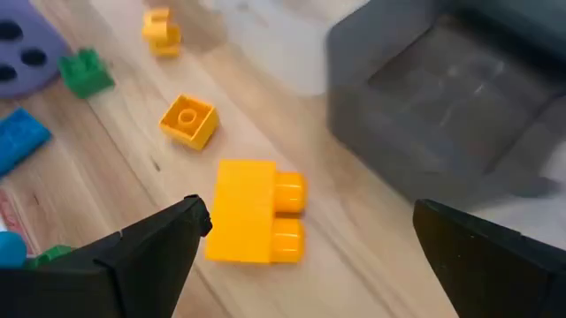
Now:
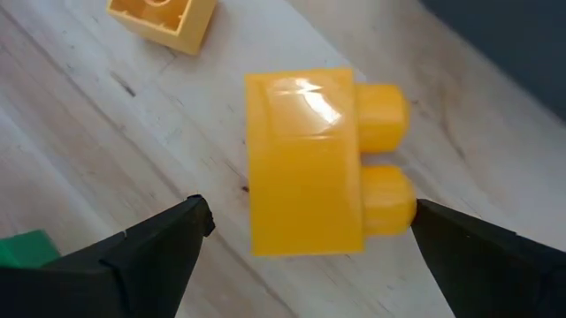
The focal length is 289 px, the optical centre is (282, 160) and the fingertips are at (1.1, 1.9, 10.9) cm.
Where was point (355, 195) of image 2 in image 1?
[267, 231]
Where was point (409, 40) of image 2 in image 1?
[324, 152]
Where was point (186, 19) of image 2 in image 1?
[198, 132]
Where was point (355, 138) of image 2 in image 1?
[272, 200]
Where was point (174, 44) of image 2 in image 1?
[189, 144]
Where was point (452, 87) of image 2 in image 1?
[350, 182]
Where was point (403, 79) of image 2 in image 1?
[321, 174]
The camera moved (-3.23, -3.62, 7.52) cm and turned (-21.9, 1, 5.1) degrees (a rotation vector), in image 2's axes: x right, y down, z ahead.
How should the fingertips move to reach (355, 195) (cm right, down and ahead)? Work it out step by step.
In image 1: (267, 231)
Lens distortion: small
With the camera's turn undone = (267, 231) rotated by (21.9, -1, -5.1) degrees = (264, 120)
Parallax in x = 264 - 355 = -91 px
Pixels from centre = 264 - 282 = -18 px
Depth = (focal length * move right - pixels from centre * move ahead) / parallax = (289 * (-3.23) - (-18) * 7.52) / (-91) = (-933.47 - (-135.36)) / (-91) = -798.11 / (-91) = 8.8 cm
Right of the camera = (x - centre x) * depth / focal length = (355 - 282) * 8.8 / 289 = 2.2 cm
Down from the camera = (y - centre y) * depth / focal length = (195 - 160) * 8.8 / 289 = 1.1 cm
Offset = (right, down, depth) - fingertips = (2.2, 1.1, 8.8) - (1.1, 1.9, 10.9) = (1.1, -0.8, -2.1) cm
Is that point where the fingertips would close? maybe
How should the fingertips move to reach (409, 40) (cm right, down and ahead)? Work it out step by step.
In image 1: (324, 152)
Lens distortion: small
With the camera's turn undone = (324, 152) rotated by (21.9, -1, -5.1) degrees = (316, 31)
Parallax in x = 316 - 409 = -93 px
Pixels from centre = 316 - 282 = 34 px
Depth = (focal length * move right - pixels from centre * move ahead) / parallax = (289 * (-3.23) - 34 * 7.52) / (-93) = (-933.47 - 255.68) / (-93) = -1189.15 / (-93) = 12.8 cm
Right of the camera = (x - centre x) * depth / focal length = (409 - 282) * 12.8 / 289 = 5.6 cm
Down from the camera = (y - centre y) * depth / focal length = (40 - 160) * 12.8 / 289 = -5.3 cm
Offset = (right, down, depth) - fingertips = (5.6, -5.3, 12.8) - (1.1, 1.9, 10.9) = (4.5, -7.2, 1.9) cm
Is that point where the fingertips would close? no
